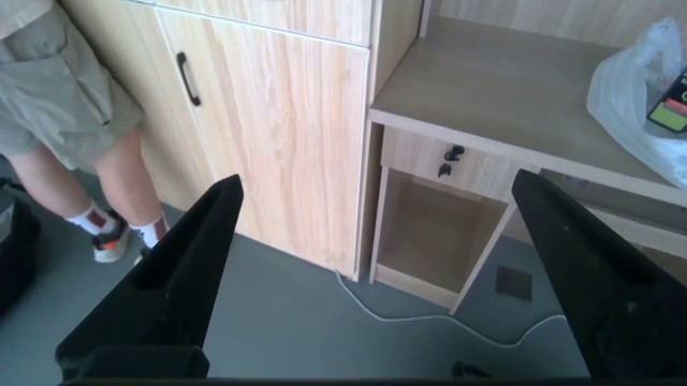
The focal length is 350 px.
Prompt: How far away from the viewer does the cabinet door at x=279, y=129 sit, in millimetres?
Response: 718 mm

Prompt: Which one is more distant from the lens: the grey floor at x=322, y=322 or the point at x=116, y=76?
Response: the grey floor at x=322, y=322

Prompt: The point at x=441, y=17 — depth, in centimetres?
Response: 83 cm

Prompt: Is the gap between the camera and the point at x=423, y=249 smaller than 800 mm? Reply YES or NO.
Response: NO

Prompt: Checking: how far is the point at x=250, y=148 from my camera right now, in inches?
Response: 31 in

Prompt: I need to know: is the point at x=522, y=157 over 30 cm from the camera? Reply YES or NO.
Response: YES

